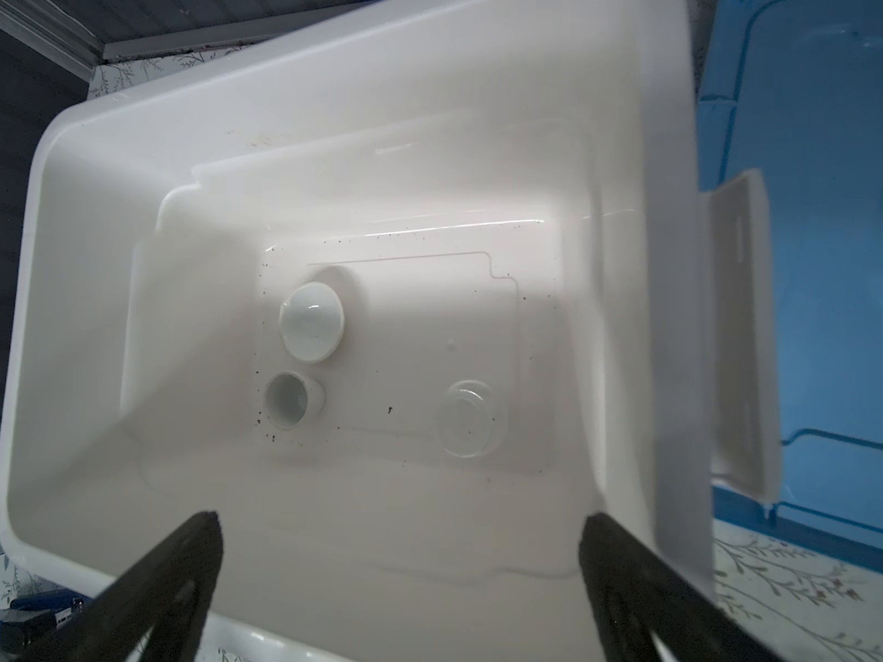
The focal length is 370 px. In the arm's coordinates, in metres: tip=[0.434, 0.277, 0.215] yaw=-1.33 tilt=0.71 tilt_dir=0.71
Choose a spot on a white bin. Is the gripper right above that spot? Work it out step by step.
White bin: pixel (64, 286)
Spot straight below the gripper: (493, 434)
Offset right in the image ≈ -0.235 m
Offset up in the image ≈ 0.092 m
Image right, in the arm's axes = (cos(yaw), sin(yaw)) = (cos(-1.33), sin(-1.33)) = (0.238, -0.971)
Image up, in the arm's axes = (-sin(yaw), cos(yaw)) = (0.971, 0.238)
Move = offset right × image right + offset up × image up = -0.235 × (0.238, -0.971) + 0.092 × (0.971, 0.238) = (0.033, 0.250) m
Target = tip + move = (0.434, 0.277) + (0.033, 0.250) = (0.467, 0.527) m
Distance to move = √(0.033² + 0.250²) = 0.252 m
Lined up (within 0.02 m)? 0.252 ≥ 0.02, so no
